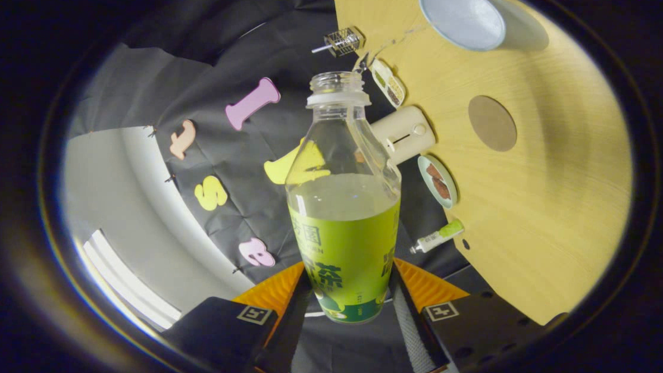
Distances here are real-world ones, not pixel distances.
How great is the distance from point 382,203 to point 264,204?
949 mm

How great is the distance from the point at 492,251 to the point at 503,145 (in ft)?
1.585

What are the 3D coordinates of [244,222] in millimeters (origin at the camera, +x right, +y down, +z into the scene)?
(-511, 240, 1025)

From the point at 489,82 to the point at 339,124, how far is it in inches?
10.77

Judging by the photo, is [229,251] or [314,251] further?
[229,251]

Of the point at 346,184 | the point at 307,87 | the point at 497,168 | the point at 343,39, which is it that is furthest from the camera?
the point at 307,87

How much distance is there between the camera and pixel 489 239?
44.5 cm

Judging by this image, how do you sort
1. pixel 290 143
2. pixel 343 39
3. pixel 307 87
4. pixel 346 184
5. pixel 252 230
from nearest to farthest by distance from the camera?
1. pixel 346 184
2. pixel 343 39
3. pixel 307 87
4. pixel 290 143
5. pixel 252 230

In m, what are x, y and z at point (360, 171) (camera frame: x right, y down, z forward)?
(0.013, -0.008, 0.083)

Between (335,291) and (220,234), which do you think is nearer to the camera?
(335,291)

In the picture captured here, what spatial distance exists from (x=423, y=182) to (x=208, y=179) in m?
1.147

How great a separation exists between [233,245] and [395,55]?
4.711 ft

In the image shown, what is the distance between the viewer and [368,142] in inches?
3.41

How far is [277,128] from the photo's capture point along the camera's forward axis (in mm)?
783

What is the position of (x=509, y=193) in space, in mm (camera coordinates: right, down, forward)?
(357, 21, 261)

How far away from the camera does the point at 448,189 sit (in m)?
0.527

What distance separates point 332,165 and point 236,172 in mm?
969

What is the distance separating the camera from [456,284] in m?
0.697

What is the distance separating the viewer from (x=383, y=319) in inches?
30.39

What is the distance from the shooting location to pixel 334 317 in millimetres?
118

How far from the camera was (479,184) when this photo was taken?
0.390 meters

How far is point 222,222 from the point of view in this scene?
42.13 inches

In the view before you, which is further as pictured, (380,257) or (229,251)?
(229,251)
